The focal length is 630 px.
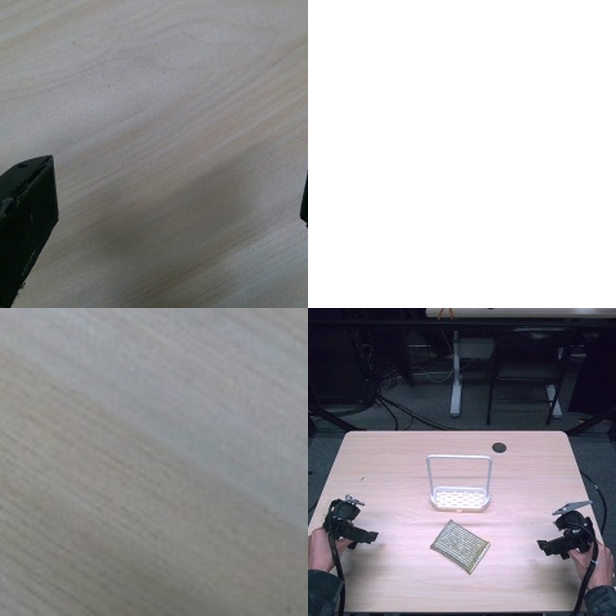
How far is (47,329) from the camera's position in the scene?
0.517 ft

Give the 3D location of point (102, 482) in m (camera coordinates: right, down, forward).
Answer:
(-0.012, 0.005, 0.146)

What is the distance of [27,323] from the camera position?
15.8 cm

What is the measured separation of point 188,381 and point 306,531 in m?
0.045

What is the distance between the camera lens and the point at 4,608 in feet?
0.457

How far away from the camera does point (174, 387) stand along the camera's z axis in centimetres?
15.2

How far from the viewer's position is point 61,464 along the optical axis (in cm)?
14.8

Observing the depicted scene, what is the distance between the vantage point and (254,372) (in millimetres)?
153

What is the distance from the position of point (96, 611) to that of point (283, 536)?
0.045 meters

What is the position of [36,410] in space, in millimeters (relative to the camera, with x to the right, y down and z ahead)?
(-28, -12, 152)

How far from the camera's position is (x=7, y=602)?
14.0cm

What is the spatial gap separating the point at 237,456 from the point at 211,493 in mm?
11

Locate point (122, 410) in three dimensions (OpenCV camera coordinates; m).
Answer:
(-0.007, -0.012, 0.151)

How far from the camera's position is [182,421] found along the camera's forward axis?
0.492 ft

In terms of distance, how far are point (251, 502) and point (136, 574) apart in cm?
3.1

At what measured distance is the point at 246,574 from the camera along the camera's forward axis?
0.139m

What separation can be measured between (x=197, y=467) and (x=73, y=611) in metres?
0.043

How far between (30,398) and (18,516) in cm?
2.9
